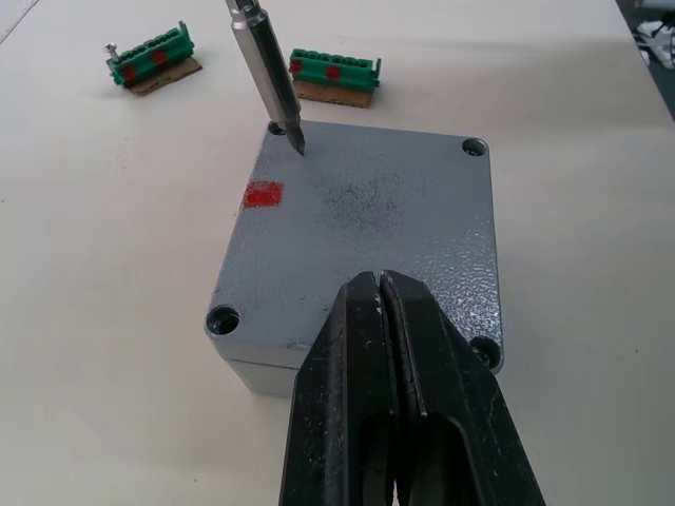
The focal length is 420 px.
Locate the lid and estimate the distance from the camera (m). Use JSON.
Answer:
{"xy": [365, 227], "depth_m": 0.108}

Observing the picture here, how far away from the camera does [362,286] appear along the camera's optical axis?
0.093 m

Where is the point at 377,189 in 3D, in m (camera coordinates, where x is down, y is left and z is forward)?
(-0.017, -0.011, 0.115)

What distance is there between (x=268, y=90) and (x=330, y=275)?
0.161 ft

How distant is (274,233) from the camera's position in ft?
0.350

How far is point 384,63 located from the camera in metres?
0.227

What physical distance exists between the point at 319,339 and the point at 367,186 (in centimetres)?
5.1

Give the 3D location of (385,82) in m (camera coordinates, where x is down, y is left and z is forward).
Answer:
(-0.089, -0.025, 0.219)

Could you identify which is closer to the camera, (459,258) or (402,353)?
(402,353)

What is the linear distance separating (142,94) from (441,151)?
16.7cm

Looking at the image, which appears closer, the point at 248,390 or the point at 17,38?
the point at 248,390

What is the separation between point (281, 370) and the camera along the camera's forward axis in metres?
0.104

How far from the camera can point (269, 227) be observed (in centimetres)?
10.8

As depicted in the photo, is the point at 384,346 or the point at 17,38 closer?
the point at 384,346

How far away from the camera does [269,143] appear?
0.122 metres

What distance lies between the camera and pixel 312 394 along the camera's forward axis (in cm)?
6.0

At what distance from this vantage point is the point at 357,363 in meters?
0.062

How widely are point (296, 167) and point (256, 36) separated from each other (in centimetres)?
3.7
